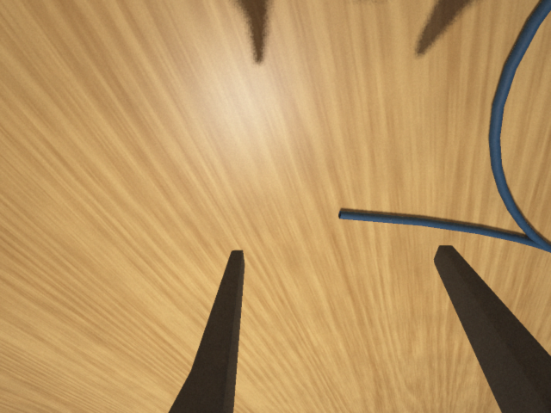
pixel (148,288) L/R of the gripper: left
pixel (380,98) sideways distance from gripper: right 4 cm
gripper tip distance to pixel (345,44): 11 cm
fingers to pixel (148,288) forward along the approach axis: 10 cm
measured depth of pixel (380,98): 18 cm
